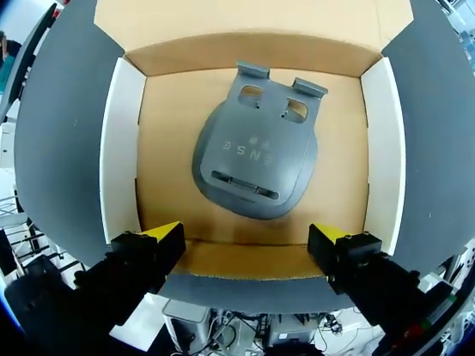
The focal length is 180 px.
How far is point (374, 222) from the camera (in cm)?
10.0
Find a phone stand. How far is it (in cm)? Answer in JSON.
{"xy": [258, 162], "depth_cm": 10.4}
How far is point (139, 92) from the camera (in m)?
0.12
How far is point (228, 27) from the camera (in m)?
0.09
